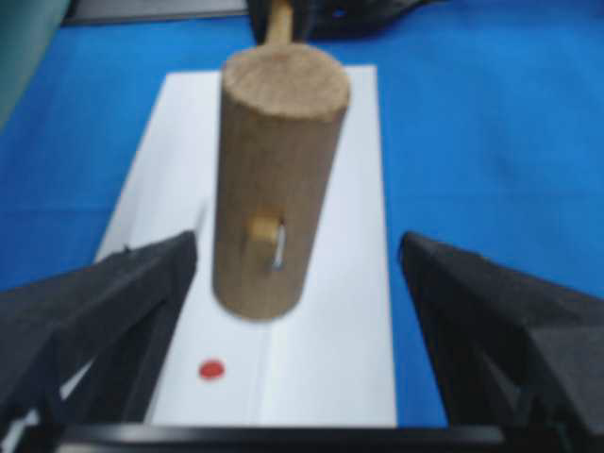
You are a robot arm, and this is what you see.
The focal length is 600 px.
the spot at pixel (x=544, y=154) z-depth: 515mm
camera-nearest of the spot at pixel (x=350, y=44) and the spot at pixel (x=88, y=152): the spot at pixel (x=88, y=152)
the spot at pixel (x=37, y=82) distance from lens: 669mm
